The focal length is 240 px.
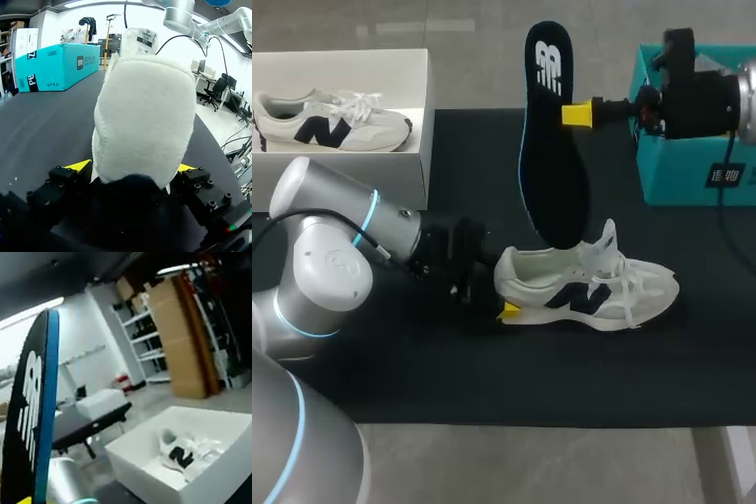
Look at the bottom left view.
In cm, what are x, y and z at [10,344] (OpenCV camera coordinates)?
(-220.7, -71.4, 423.5)

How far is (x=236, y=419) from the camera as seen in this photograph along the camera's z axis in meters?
0.591

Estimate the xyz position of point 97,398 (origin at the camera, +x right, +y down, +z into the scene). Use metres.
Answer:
(-0.215, 0.154, 1.809)

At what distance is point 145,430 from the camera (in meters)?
0.804

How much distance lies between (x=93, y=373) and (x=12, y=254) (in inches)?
108.91

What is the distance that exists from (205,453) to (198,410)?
0.156m

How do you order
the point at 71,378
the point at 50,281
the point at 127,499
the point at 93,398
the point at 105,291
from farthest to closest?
the point at 105,291, the point at 50,281, the point at 71,378, the point at 93,398, the point at 127,499

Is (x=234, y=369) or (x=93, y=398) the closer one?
(x=93, y=398)

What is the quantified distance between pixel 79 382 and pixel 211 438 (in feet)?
13.518

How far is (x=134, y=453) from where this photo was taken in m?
0.785

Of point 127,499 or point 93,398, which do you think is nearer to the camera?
point 127,499

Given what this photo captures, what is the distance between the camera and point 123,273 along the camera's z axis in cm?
473.9

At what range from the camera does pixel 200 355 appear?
10.917 ft

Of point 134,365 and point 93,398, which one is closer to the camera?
point 93,398

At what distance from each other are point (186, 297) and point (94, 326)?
237.8cm

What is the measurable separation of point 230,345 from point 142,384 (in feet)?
8.166

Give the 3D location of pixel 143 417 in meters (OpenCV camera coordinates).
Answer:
(0.283, 0.575, 3.578)

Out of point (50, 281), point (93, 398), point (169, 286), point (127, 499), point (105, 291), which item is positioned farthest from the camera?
point (105, 291)

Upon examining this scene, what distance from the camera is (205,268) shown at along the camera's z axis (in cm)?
305.7

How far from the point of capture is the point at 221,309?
3.159 meters

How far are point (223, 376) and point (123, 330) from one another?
8.534 ft

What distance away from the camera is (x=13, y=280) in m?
4.232

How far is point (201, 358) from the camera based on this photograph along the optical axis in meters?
3.336
